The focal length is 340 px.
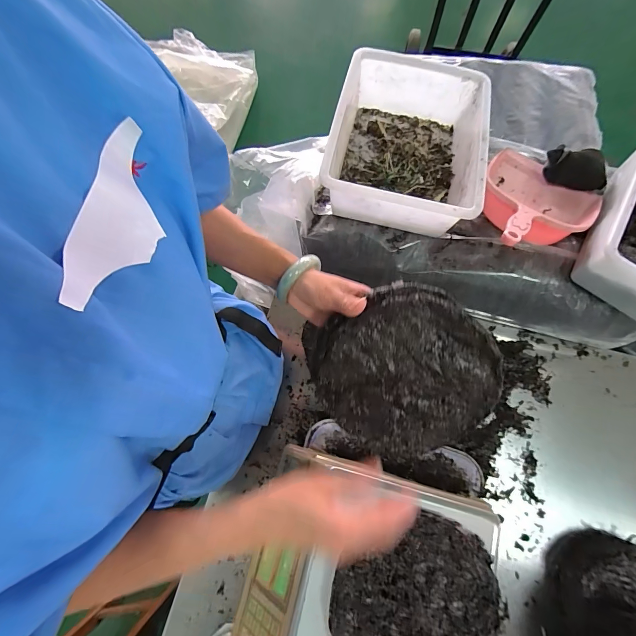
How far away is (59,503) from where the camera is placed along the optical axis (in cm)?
21.3

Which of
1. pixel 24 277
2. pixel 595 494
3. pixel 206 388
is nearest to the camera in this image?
pixel 24 277

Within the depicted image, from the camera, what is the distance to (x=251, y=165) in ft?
3.69

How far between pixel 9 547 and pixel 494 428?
0.77 metres

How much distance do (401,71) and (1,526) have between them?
86.6 cm

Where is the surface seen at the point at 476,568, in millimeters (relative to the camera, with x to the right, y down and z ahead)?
(190, 300, 406)

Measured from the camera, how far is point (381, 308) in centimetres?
35.6

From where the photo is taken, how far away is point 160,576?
31.3 cm

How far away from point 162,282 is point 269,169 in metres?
0.93

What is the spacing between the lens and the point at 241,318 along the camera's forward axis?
0.48 meters

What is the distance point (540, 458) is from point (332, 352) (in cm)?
60.4

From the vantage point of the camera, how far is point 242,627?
480mm

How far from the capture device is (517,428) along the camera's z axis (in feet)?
2.36

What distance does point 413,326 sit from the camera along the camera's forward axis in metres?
0.37

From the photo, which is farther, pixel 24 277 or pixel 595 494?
pixel 595 494

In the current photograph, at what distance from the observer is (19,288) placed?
0.573ft

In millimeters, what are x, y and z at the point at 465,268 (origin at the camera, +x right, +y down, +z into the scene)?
(289, -97, 664)

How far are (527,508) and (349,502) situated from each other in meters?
0.59

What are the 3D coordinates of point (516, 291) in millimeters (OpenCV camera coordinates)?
(387, -53, 660)

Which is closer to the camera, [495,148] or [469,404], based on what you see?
[469,404]

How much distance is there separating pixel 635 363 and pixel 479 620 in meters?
0.68

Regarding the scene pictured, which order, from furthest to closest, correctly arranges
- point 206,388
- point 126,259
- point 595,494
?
point 595,494 > point 206,388 > point 126,259

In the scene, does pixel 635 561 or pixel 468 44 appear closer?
pixel 635 561
